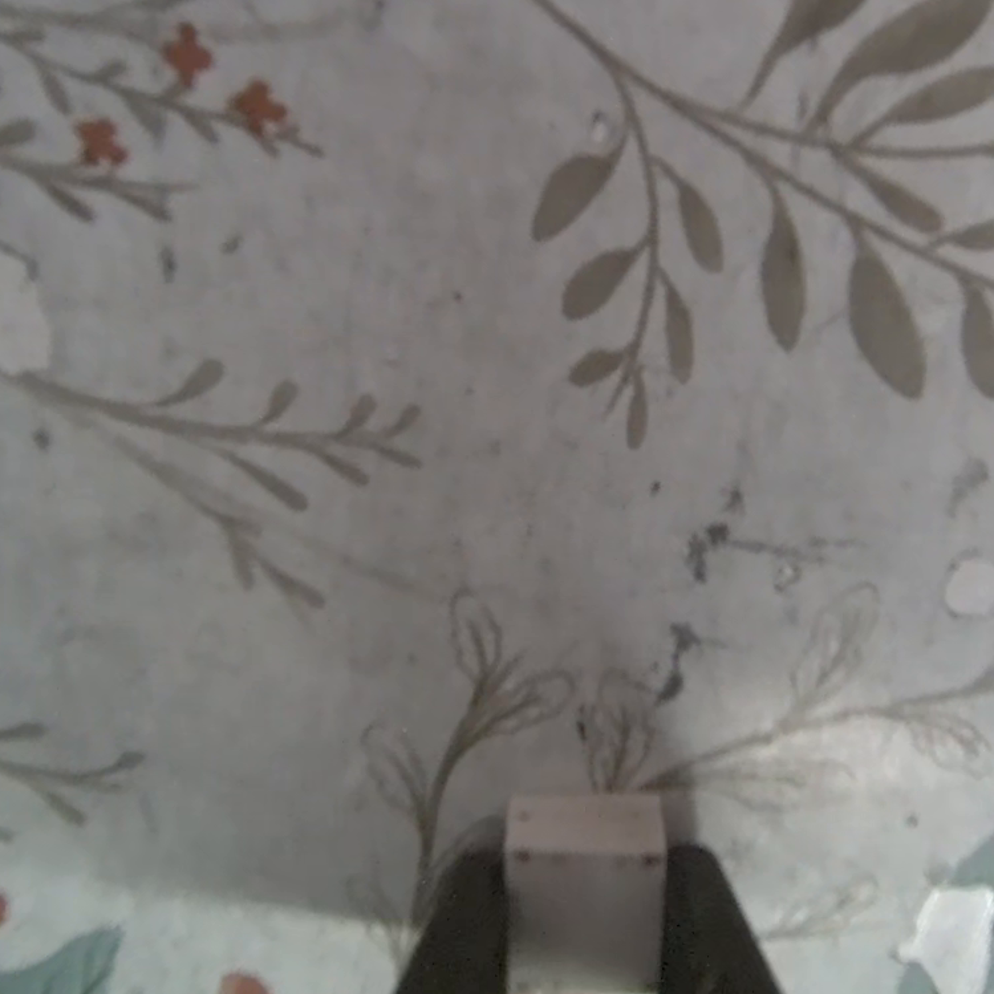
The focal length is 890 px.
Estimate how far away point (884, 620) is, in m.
0.09
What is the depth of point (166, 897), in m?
0.09
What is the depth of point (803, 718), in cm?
9.0
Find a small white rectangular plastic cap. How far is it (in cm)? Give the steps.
Location: (583, 843)
Edges: (585, 794), (585, 992)
Size in the image = 992 - 794 = 198 px
Actual size ~ 2.1 cm
Distance from the camera = focal length * actual size / size in the image = 890 * 2.1 / 198 = 9.4 cm
